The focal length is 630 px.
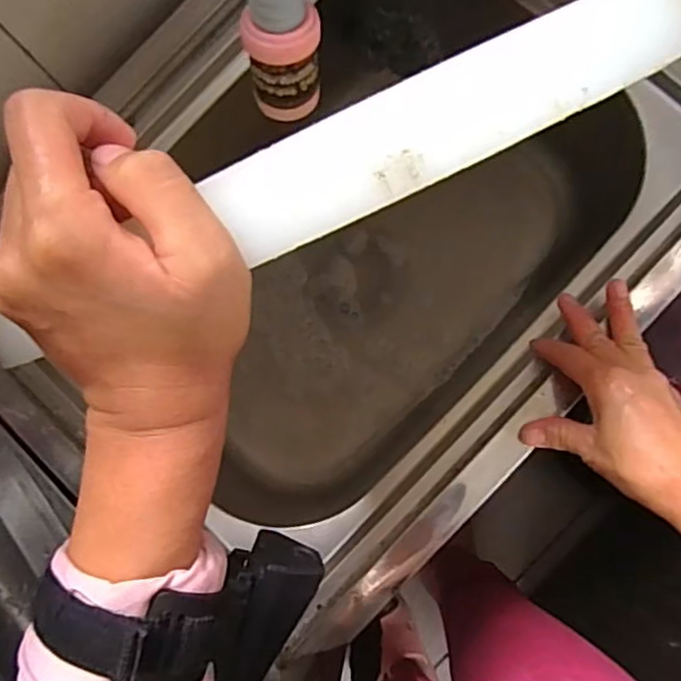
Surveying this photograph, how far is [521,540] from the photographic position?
1092mm

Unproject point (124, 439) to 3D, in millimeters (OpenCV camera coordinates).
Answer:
(-78, 36, 226)

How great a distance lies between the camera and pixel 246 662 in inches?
10.50

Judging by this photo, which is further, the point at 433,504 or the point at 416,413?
the point at 416,413

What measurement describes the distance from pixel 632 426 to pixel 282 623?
0.23m

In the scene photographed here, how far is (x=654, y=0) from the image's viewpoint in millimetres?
236

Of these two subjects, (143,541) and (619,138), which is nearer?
(143,541)

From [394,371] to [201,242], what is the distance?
452 mm

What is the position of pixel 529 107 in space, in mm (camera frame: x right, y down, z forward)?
(63, -77, 213)

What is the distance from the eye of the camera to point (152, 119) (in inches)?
20.69

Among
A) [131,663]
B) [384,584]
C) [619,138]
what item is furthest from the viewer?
[619,138]

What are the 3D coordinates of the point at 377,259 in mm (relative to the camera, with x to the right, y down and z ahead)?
(37, -81, 647)

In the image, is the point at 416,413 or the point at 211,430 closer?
the point at 211,430

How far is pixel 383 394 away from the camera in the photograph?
628 mm

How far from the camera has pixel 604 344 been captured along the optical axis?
0.43 meters

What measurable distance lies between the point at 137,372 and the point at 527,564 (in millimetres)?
1034

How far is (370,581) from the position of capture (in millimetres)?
441

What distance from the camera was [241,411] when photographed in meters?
0.63

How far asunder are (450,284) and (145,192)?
1.583ft

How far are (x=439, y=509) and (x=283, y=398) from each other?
0.23 metres

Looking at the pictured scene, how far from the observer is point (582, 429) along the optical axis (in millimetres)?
411

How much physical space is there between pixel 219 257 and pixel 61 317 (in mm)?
55

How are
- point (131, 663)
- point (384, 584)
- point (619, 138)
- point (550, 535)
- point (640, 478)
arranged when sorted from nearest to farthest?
point (131, 663)
point (640, 478)
point (384, 584)
point (619, 138)
point (550, 535)
